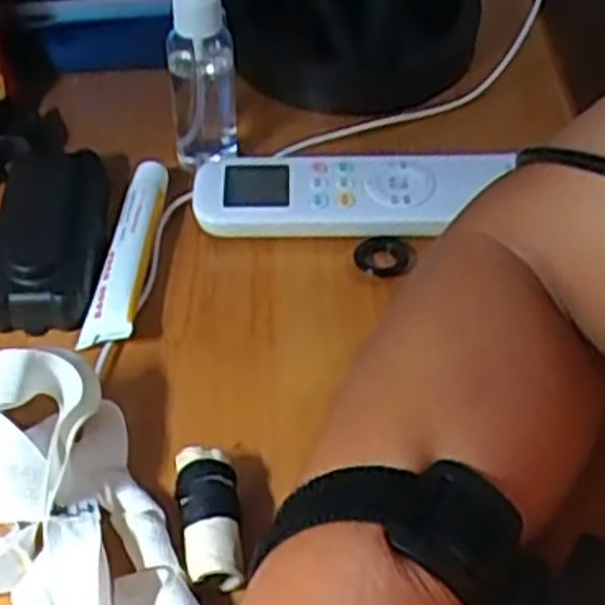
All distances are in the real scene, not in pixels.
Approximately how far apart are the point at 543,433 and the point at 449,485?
1.84 inches

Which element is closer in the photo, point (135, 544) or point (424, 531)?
point (424, 531)

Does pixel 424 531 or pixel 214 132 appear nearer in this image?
pixel 424 531

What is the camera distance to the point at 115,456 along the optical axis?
0.35 meters

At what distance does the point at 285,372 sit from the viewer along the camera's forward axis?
0.40m

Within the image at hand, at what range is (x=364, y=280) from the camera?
43.6cm

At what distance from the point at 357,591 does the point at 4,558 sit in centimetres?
13.5

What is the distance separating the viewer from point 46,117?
506mm

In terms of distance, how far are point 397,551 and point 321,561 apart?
0.02 meters

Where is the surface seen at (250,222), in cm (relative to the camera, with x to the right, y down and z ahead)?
(-2.5, -3.8, 44.4)

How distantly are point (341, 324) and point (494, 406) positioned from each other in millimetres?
123

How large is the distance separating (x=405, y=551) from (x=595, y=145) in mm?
149

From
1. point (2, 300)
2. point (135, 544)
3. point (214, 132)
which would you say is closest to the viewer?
point (135, 544)

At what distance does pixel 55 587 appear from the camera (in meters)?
0.31

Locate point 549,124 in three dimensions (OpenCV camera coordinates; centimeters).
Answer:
(14.0, -10.0, 55.3)

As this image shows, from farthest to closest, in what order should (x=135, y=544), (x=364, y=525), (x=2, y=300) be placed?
(x=2, y=300) > (x=135, y=544) > (x=364, y=525)

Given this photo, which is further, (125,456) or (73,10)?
(73,10)

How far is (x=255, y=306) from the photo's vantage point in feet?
1.41

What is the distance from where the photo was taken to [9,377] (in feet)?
1.14

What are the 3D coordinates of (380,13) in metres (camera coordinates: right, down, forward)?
(0.039, -0.145, 0.489)

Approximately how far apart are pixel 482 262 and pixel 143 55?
0.28m

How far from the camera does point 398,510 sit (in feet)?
0.92

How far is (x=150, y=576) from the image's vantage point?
0.32 metres
